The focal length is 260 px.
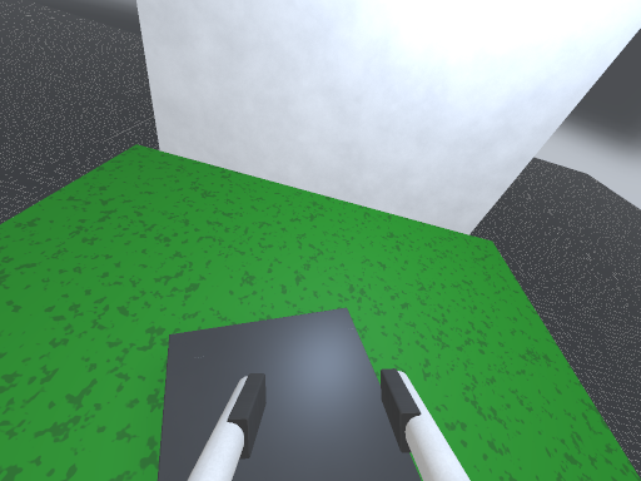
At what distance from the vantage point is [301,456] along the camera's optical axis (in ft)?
0.65

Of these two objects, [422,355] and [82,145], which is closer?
[422,355]

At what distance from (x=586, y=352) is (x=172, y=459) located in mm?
1922

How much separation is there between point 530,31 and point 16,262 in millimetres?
789

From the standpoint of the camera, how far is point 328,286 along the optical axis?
38.1 cm

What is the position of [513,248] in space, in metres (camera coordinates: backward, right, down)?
(-1.952, 1.438, 0.060)

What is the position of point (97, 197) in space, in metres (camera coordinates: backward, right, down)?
(-0.396, -0.337, -0.065)

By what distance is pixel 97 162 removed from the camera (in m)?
1.49

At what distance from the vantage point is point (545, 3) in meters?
0.41

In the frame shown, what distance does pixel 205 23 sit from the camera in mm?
464

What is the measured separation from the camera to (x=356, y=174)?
2.044 ft

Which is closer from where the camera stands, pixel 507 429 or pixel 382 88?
pixel 507 429

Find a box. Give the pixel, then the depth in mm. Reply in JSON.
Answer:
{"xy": [303, 407], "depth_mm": 223}

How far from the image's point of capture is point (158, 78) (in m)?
0.53

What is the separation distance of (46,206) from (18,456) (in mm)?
308

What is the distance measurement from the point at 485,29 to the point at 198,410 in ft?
2.13

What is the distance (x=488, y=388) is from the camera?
0.33 metres

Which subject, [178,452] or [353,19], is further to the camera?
[353,19]
